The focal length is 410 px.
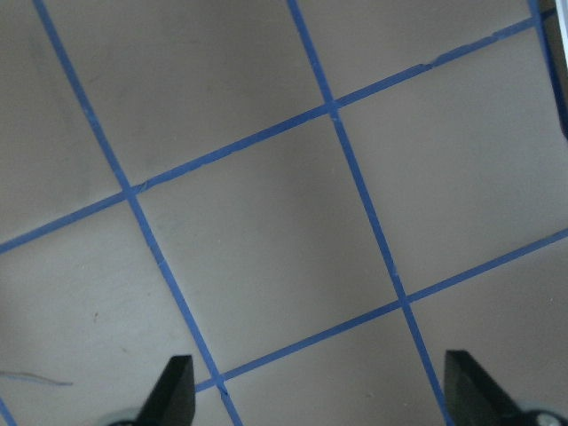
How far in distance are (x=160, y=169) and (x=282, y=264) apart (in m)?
0.17

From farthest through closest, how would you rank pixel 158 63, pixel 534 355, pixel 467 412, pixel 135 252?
pixel 534 355 > pixel 135 252 > pixel 158 63 > pixel 467 412

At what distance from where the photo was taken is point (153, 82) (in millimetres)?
433

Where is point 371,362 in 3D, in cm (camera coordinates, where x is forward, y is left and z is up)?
(49.9, -10.3, -18.1)

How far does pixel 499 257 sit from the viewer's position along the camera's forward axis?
0.49m

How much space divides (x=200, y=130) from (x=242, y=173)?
64mm

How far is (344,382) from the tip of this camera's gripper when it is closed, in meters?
0.38

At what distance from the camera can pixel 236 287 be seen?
1.559 feet

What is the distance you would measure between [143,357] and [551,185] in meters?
0.51

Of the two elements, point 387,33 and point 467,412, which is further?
point 387,33

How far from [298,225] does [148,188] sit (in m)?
0.17

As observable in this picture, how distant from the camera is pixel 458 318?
1.626 feet

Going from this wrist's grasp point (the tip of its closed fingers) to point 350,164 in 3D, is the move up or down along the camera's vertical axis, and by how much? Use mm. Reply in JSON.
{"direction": "up", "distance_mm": 111}

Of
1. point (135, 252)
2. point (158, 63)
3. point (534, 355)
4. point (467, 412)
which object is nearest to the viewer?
point (467, 412)

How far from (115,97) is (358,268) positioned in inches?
12.79

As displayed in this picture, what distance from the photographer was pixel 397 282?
48.4 cm

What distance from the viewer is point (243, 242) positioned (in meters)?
0.47

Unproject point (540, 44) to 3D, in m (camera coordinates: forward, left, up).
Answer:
(0.447, -0.277, 0.184)

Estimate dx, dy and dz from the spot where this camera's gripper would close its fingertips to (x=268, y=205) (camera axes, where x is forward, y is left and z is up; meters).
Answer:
(0.301, 0.031, 0.066)

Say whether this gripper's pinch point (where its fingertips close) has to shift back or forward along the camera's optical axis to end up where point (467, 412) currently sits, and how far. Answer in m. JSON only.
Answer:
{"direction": "back", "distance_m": 0.033}

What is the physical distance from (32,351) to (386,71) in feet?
1.67

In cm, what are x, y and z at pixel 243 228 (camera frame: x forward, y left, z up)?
(46.4, 4.8, -1.7)

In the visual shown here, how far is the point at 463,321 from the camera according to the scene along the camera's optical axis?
49.7 cm

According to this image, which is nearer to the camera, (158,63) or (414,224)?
(158,63)

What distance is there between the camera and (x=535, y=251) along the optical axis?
486 mm

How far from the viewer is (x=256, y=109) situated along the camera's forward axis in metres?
0.44
